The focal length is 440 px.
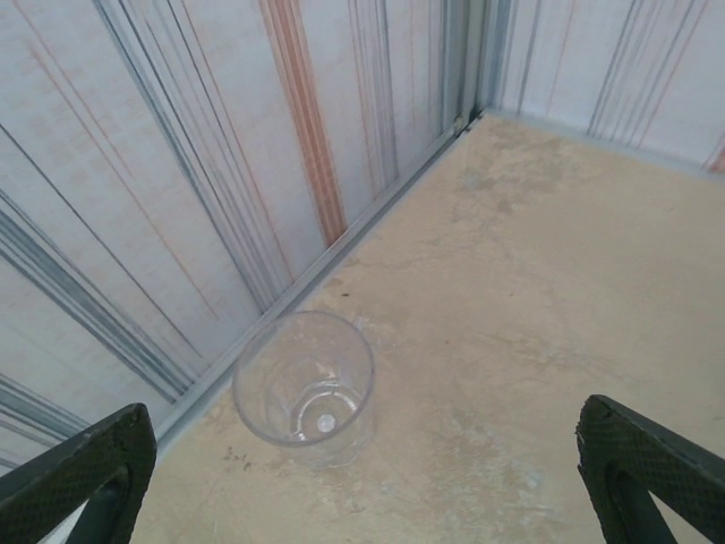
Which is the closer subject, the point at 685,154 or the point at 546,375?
the point at 546,375

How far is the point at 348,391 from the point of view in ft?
1.115

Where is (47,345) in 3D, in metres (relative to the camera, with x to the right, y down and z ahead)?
(-0.202, 0.049, 0.283)

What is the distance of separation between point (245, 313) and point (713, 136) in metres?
0.496

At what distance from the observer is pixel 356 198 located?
0.491m

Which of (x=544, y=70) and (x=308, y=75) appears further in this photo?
(x=544, y=70)

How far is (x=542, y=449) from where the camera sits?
29.8 cm

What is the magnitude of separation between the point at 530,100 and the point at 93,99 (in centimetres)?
47.3

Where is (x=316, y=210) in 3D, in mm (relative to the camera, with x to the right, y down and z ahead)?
(-42, -59, 445)

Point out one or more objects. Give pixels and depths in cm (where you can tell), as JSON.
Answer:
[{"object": "sandy tabletop", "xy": [545, 283], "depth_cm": 37.7}, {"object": "small clear plastic tumbler", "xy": [305, 389]}, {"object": "striped side wall", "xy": [170, 170], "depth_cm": 29.9}]

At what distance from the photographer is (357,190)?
0.487m

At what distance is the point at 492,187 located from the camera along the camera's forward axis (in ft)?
1.499

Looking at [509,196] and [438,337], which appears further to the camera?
[509,196]

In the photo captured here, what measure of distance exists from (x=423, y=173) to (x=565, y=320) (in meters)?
0.217

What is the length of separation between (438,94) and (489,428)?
1.285 feet

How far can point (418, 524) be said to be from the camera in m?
0.280

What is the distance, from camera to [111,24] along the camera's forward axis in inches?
9.17

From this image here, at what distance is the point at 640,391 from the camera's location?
0.313m
